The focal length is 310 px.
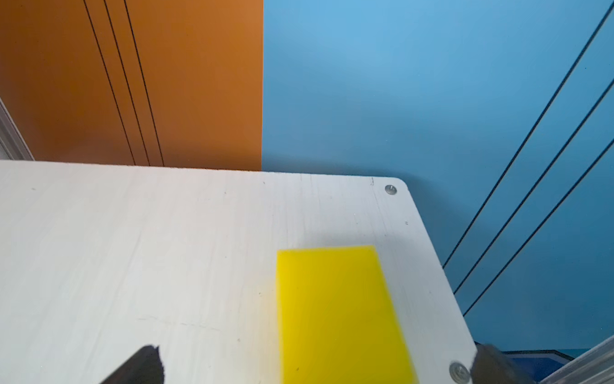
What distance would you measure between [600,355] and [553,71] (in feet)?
1.41

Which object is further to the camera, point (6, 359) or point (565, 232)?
point (565, 232)

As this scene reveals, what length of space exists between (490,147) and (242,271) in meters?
0.30

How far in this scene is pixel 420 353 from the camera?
0.636 ft

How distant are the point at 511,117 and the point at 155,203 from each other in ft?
1.17

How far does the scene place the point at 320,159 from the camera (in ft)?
1.45

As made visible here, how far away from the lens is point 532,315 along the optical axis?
0.47 m

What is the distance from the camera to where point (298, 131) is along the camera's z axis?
42.6cm

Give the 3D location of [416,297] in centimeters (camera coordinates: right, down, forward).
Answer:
(8.1, 7.2, 22.2)

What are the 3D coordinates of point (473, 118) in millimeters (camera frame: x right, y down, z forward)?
(185, -77, 331)

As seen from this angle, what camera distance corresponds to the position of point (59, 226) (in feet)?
0.78

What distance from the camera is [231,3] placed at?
0.36 metres

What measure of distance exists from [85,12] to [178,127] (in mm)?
185

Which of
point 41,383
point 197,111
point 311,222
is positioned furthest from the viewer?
point 197,111

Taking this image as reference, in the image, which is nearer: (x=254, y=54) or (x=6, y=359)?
(x=6, y=359)

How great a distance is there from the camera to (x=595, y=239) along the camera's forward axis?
359mm

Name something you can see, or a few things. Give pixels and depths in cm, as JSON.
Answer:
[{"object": "single yellow sponge", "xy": [339, 329], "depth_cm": 17.1}]

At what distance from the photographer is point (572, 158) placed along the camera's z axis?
12.43 inches
